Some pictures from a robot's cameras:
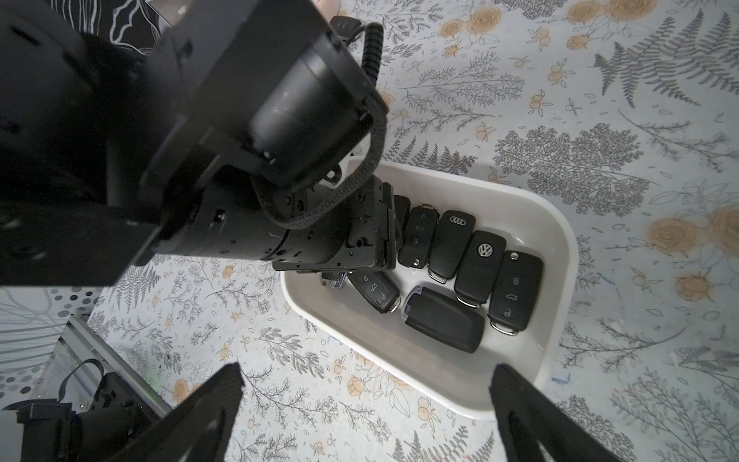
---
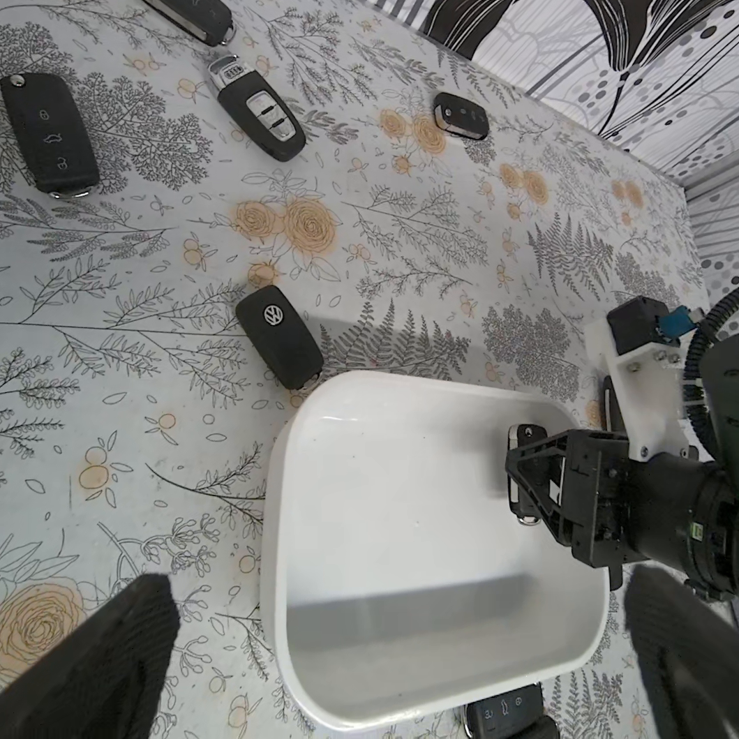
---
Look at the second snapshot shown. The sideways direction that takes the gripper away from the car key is right.
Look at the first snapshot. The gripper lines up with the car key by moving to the right.
